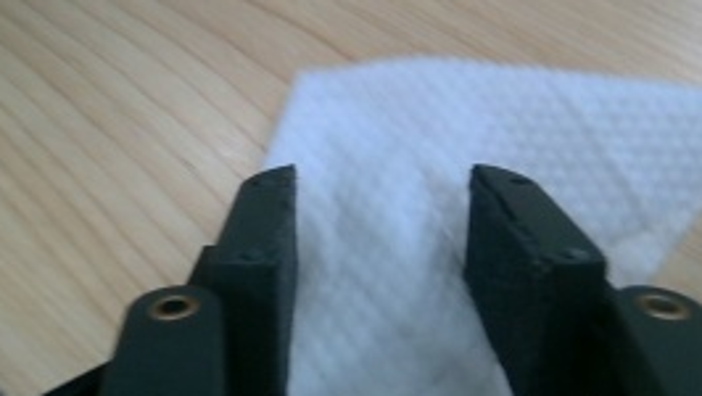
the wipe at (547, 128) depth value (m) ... 0.116
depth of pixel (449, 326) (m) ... 0.098
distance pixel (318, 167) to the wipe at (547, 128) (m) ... 0.047
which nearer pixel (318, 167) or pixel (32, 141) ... pixel (318, 167)
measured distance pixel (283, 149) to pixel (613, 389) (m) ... 0.073
